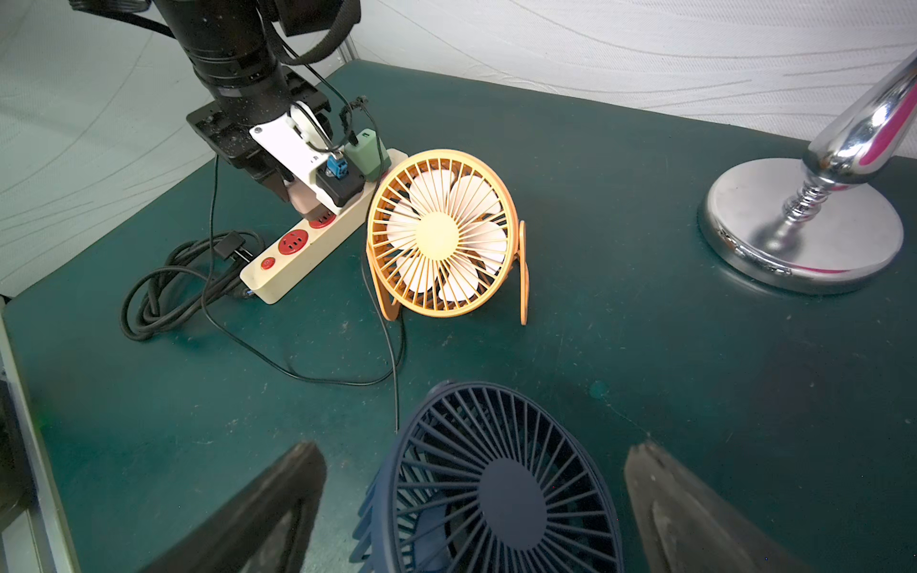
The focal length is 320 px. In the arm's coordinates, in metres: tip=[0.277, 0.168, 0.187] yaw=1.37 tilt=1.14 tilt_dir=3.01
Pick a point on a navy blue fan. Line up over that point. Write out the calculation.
Navy blue fan: at (496, 485)
Going straight down, the gripper lands at: (491, 499)
Error right in the picture ~ 0.003 m
Error up in the picture ~ 0.006 m
Picture right, in the arm's axes = (cos(yaw), sin(yaw)) = (cos(1.37), sin(1.37)) = (0.199, 0.980)
Picture up, in the arm's axes = (-sin(yaw), cos(yaw)) = (-0.980, 0.199)
Move = error right * picture right + error up * picture up = 0.003 * (0.199, 0.980) + 0.006 * (-0.980, 0.199) = (-0.005, 0.004) m
Target = tip + move = (0.277, 0.168) + (-0.005, 0.004) = (0.272, 0.172) m
Distance to move = sqrt((-0.005)**2 + 0.004**2) = 0.006 m
Lined up already (within 0.02 m)? 0.006 < 0.02, so yes
